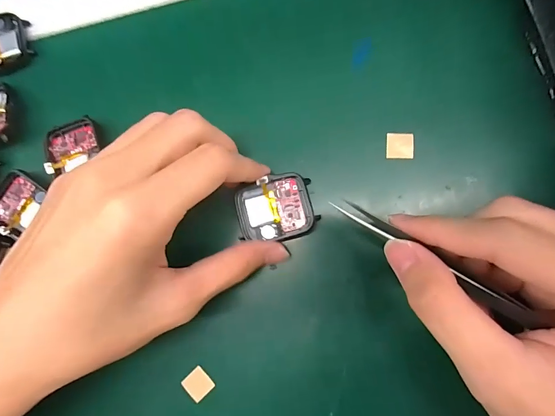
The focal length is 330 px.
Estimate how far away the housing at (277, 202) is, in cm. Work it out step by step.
Edges: (237, 215), (320, 215)
Physical size ≈ 4.9 cm
Size in pixels = 320 - 237 = 83 px
Distance = focal length × physical size / size in pixels = 330 × 4.9 / 83 = 19.5 cm
